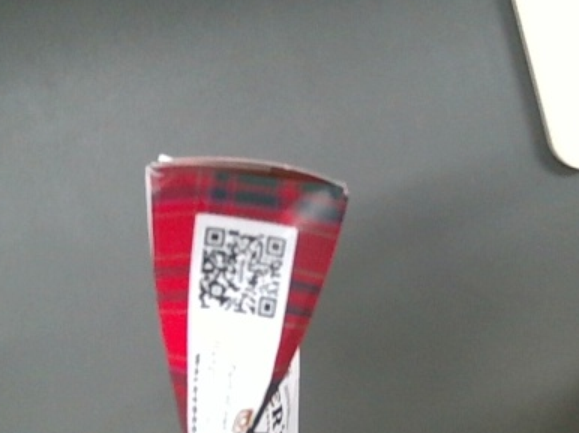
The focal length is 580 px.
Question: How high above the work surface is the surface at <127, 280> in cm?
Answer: It's 0.0 cm up.

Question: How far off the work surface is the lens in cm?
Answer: The camera is at 48.8 cm.

